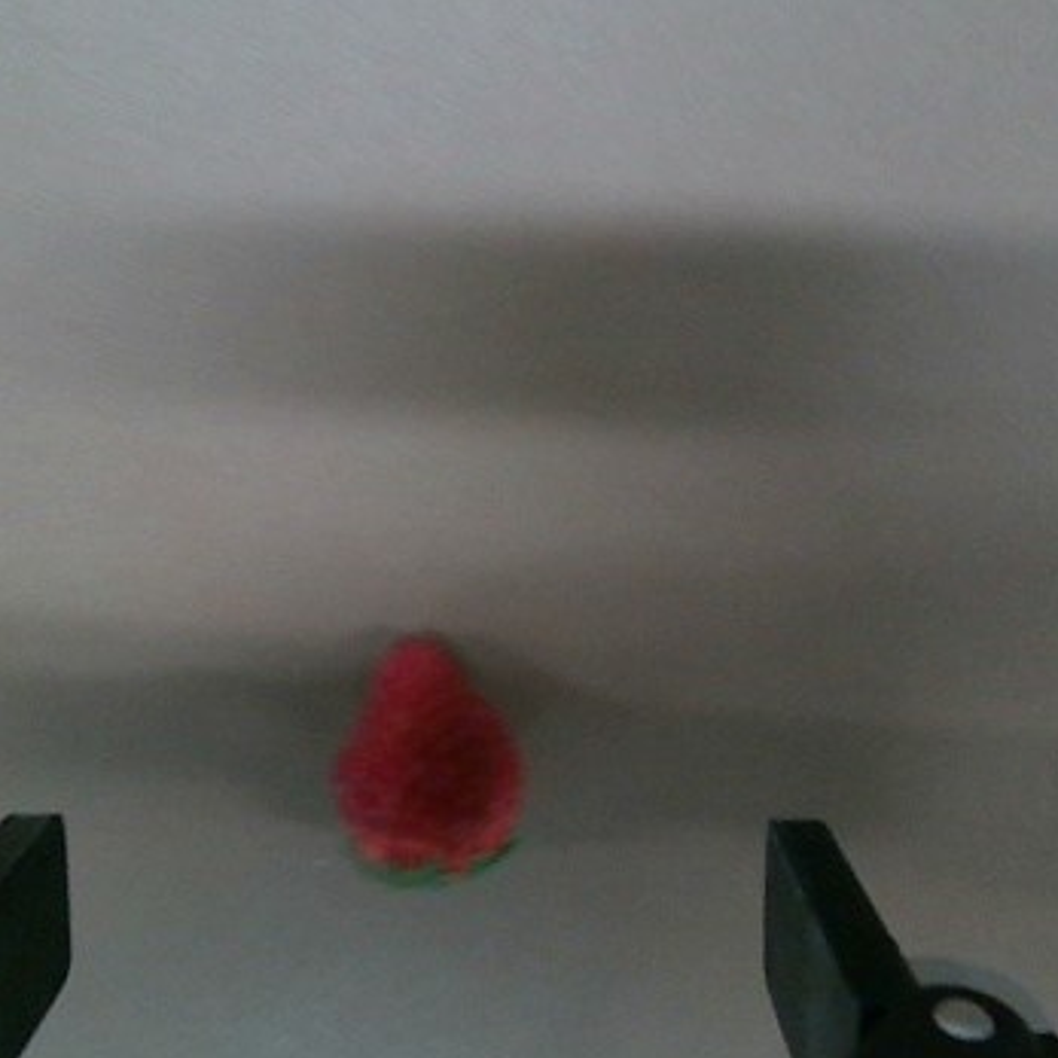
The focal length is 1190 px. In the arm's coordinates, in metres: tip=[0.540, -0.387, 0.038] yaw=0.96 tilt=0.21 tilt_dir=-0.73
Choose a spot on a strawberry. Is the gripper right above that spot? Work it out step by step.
Strawberry: at (428, 766)
Where the gripper would land: (435, 723)
Gap right in the image ≈ -0.001 m
Gap up in the image ≈ -0.006 m
Image right, in the arm's axes = (cos(yaw), sin(yaw)) = (cos(0.96), sin(0.96)) = (0.574, 0.819)
Image up, in the arm's axes = (-sin(yaw), cos(yaw)) = (-0.819, 0.574)
Move = gap right × image right + gap up × image up = -0.001 × (0.574, 0.819) + (-0.006) × (-0.819, 0.574) = (0.004, -0.004) m
Target = tip + move = (0.540, -0.387) + (0.004, -0.004) = (0.544, -0.391) m
Length of the move = √(0.004² + (-0.004)²) = 0.006 m
Lined up (within 0.02 m)? 0.006 < 0.02, so yes
